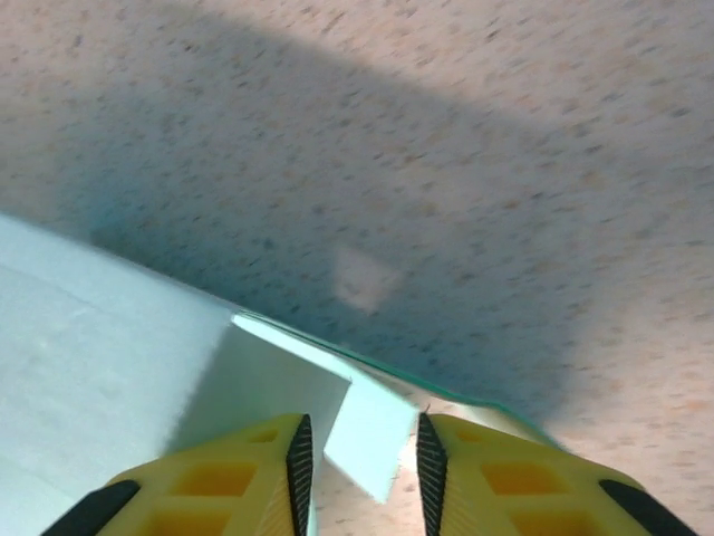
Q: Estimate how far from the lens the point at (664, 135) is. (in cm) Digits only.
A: 13.8
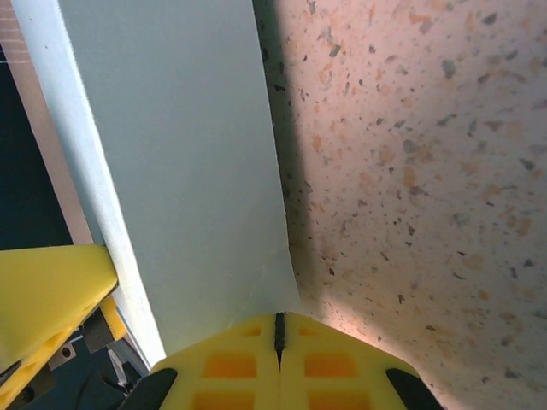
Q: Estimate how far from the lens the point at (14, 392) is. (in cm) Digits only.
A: 11.1
